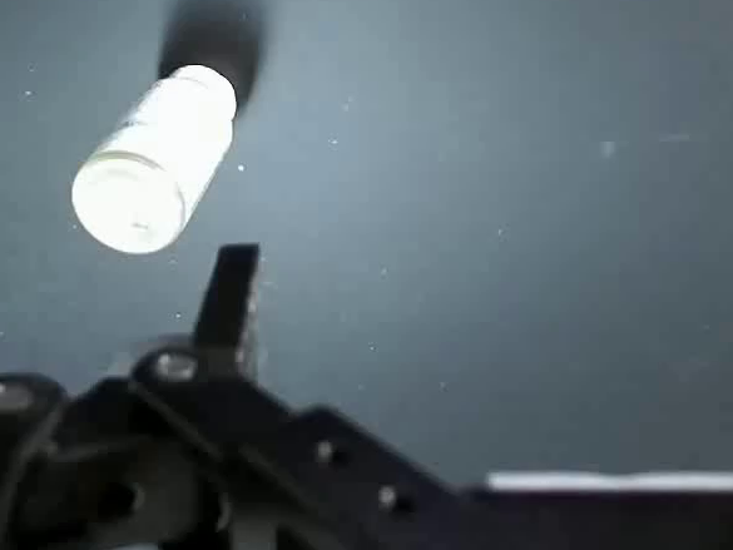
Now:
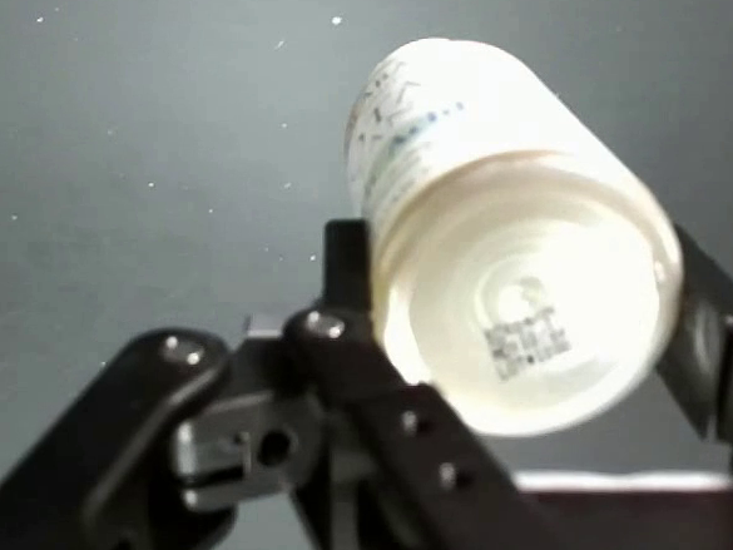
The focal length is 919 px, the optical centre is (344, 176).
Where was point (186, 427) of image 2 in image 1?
on the gripper
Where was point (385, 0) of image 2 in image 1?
[277, 166]
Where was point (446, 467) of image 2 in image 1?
on the gripper
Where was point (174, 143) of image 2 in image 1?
hidden
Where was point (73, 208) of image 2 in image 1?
[9, 222]
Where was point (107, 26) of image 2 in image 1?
[72, 113]
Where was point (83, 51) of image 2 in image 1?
[50, 124]
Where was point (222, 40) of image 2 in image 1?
hidden
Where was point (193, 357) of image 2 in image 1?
on the gripper
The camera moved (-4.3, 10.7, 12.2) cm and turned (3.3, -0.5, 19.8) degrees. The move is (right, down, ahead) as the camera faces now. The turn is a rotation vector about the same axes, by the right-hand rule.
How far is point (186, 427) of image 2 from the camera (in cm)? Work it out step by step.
Match in image 1: it moves with the camera, so can't triangulate
Estimated depth ≈ 10.7 cm
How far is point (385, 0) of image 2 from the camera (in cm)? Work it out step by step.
Match in image 1: (277, 166)
Lens distortion: small
With the camera's turn undone = (277, 166) rotated by (-3.3, 0.5, -19.8) degrees = (294, 240)
Shift in y = 240 − 0 = 240 px
Pixels from centre = 240 − 176 = 64 px
Depth = (focal length × move down − pixels from centre × move ahead) ÷ shift = (919 × 10.7 − 64 × 12.2) ÷ 240 = (9833.3 − 780.8) ÷ 240 = 9052.5 ÷ 240 = 37.7 cm
